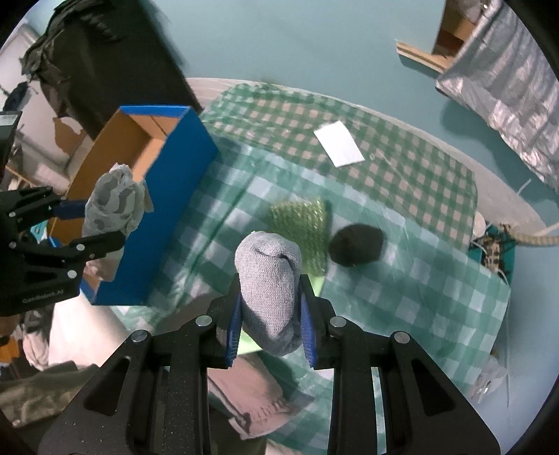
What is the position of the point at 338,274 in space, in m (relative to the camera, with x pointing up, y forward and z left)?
(-0.063, 0.271, -0.089)

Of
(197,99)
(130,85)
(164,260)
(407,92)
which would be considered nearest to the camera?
(164,260)

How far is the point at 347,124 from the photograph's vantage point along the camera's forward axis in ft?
2.286

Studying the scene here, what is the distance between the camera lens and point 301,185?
1.034ft

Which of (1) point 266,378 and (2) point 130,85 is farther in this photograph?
(2) point 130,85

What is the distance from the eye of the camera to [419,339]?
22.0cm

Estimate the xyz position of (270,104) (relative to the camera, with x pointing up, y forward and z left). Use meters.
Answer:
(0.513, 0.809, 0.001)

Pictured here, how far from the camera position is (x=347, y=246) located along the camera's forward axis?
0.781 feet

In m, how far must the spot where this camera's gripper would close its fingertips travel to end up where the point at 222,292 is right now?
0.181

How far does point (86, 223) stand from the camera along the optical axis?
0.437 feet

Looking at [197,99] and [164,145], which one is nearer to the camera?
[164,145]

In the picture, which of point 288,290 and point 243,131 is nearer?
point 288,290

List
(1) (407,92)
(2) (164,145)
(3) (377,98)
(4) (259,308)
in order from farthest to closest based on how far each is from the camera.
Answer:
(3) (377,98) → (1) (407,92) → (2) (164,145) → (4) (259,308)

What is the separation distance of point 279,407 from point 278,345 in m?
0.175

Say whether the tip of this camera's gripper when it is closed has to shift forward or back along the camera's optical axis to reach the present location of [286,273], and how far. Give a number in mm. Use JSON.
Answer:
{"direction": "back", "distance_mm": 29}

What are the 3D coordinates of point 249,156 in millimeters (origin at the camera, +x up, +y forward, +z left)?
(115, 345, 35)

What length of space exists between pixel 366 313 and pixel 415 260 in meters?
0.105

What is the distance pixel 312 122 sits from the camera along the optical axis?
74.7 centimetres

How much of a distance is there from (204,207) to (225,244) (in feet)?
0.240

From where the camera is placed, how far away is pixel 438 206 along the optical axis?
22.75 inches

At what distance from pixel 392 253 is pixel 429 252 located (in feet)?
0.216

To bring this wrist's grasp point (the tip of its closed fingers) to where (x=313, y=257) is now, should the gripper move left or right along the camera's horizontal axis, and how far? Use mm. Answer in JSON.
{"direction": "right", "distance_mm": 53}

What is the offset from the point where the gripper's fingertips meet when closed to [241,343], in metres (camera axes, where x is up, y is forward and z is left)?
(-0.096, 0.087, 0.034)

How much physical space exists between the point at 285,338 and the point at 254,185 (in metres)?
0.261

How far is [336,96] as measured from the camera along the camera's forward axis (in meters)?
0.700

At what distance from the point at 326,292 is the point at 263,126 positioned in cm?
71.4

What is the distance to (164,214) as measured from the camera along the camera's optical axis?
0.958ft
